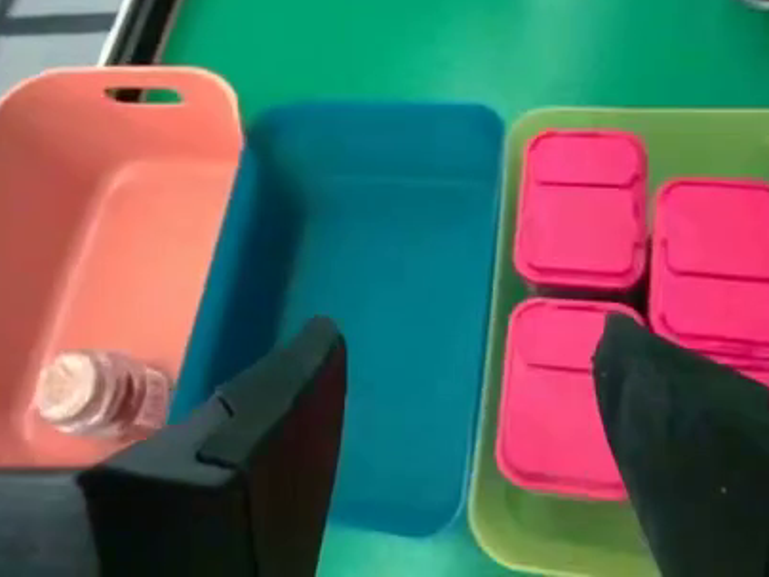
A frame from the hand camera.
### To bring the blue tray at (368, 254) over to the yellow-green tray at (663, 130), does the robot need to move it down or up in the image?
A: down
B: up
B

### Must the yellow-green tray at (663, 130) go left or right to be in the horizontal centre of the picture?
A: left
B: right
A

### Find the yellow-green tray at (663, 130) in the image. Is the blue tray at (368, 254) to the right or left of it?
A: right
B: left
B

